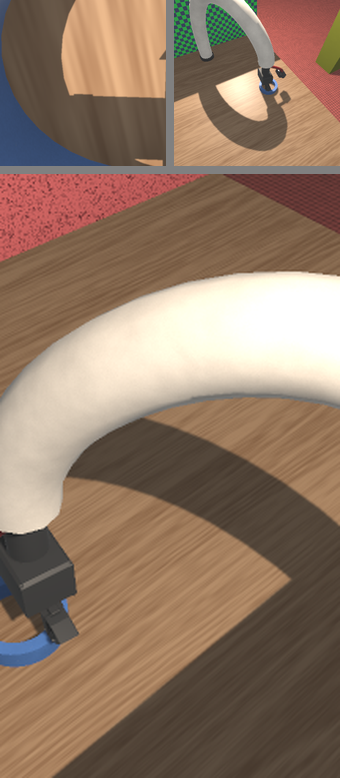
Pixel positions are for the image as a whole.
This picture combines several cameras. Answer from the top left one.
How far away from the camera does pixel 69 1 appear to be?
101 mm

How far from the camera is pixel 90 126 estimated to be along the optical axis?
4.76 inches

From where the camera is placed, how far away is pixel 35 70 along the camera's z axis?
114 millimetres

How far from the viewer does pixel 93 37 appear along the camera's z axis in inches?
4.13
